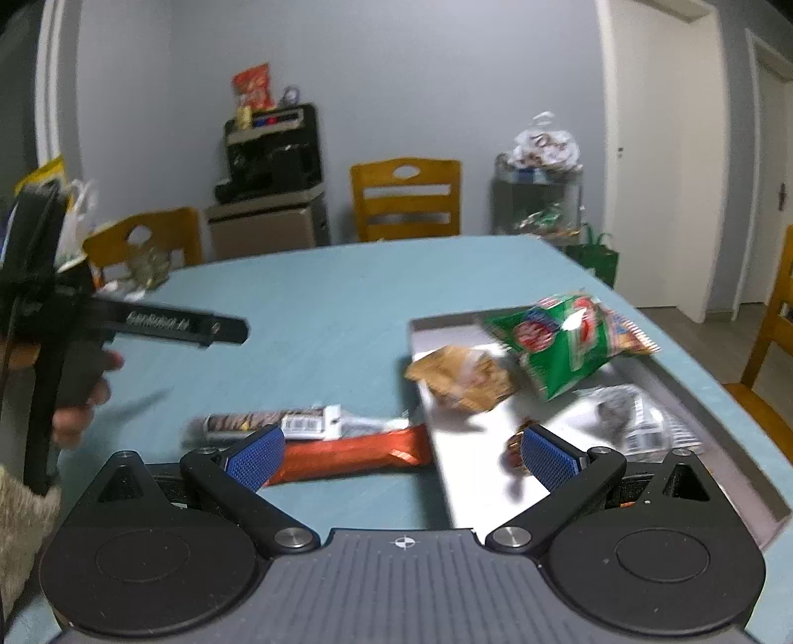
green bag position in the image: (561, 342)
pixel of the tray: (421, 326)
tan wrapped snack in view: Yes
